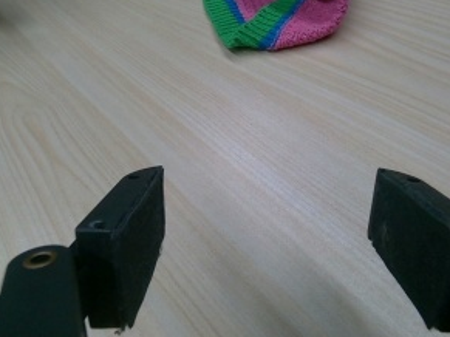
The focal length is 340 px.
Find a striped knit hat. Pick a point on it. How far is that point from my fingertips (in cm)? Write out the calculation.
Where the fingertips would meet: at (261, 183), depth ≈ 11.2 cm
Striped knit hat: at (269, 13), depth ≈ 22.7 cm
Ahead = object depth − fingertip depth = 22.7 − 11.2 = 11.5 cm
Right of the fingertips ≈ 1.5 cm
Down from the fingertips ≈ -10.9 cm
Straight-line distance = √(ahead² + right² + down²) = √(11.5² + 1.5² + (-10.9)²) = 15.9 cm
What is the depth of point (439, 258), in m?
0.07
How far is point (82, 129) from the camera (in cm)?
20.0
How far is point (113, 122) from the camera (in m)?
0.20
